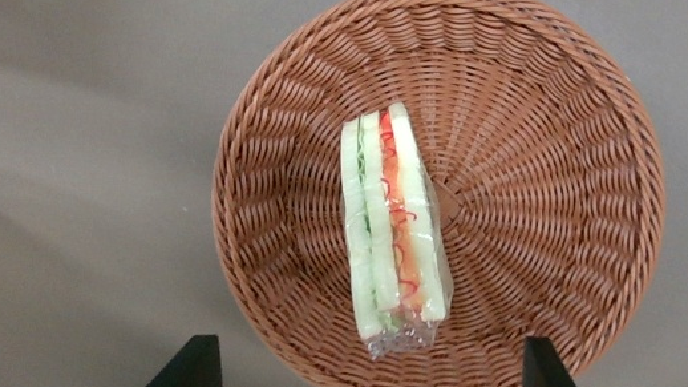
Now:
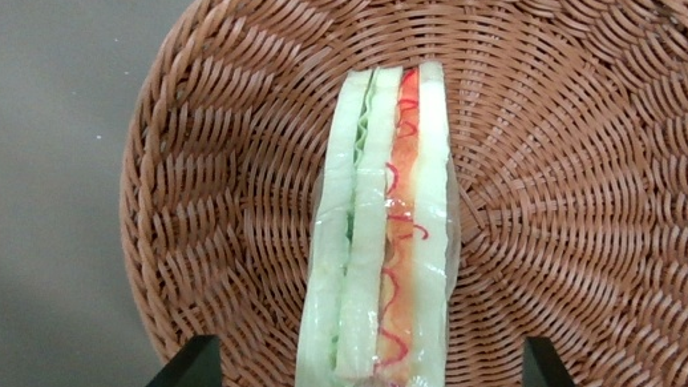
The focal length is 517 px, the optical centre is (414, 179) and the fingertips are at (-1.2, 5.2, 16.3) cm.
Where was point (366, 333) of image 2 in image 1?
[390, 282]
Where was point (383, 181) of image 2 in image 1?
[381, 190]
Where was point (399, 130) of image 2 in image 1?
[384, 155]
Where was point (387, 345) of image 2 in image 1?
[405, 287]
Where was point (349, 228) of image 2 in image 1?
[367, 224]
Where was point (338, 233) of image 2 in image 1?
[360, 229]
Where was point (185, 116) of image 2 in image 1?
[244, 180]
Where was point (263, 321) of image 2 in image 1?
[328, 308]
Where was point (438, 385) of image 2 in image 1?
[441, 302]
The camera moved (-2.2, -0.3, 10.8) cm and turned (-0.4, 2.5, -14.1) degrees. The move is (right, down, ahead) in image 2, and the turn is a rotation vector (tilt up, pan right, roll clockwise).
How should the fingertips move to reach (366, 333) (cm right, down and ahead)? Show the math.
Same point in image 1: (390, 282)
Lens distortion: small
Corrected for the turn = (390, 282) rotated by (0.4, -2.5, 14.1) degrees = (344, 267)
Disparity in y = 267 - 333 = -66 px
Pixels from centre = 267 - 179 = 88 px
Depth = (focal length * move down - pixels from centre * move ahead) / disparity = (517 * (-0.3) - 88 * 10.8) / (-66) = (-155.1 - 950.4) / (-66) = -1105.5 / (-66) = 16.8 cm
Right of the camera = (x - centre x) * depth / focal length = (366 - 414) * 16.8 / 517 = -1.6 cm
Down from the camera = (y - centre y) * depth / focal length = (333 - 179) * 16.8 / 517 = 5.0 cm
From the fingertips = (right, down, depth) - fingertips = (-1.6, 5.0, 16.8) - (-1.2, 5.2, 16.3) = (-0.4, -0.2, 0.5) cm
Would the fingertips close on that exact spot? yes
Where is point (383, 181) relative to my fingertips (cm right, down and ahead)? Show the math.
Same point in image 1: (381, 190)
Lens distortion: small
Corrected for the turn = (381, 190) rotated by (0.4, -2.5, 14.1) degrees = (357, 175)
Disparity in x = 357 - 383 = -26 px
Pixels from centre = 357 - 414 = -57 px
Depth = (focal length * move right - pixels from centre * move ahead) / disparity = (517 * (-2.2) - (-57) * 10.8) / (-26) = (-1137.4 - (-615.6)) / (-26) = -521.8 / (-26) = 20.1 cm
Right of the camera = (x - centre x) * depth / focal length = (383 - 414) * 20.1 / 517 = -1.2 cm
Down from the camera = (y - centre y) * depth / focal length = (181 - 179) * 20.1 / 517 = 0.1 cm
From the fingertips = (right, down, depth) - fingertips = (-1.2, 0.1, 20.1) - (-1.2, 5.2, 16.3) = (0.0, -5.1, 3.8) cm
Would the fingertips close on that exact spot? no
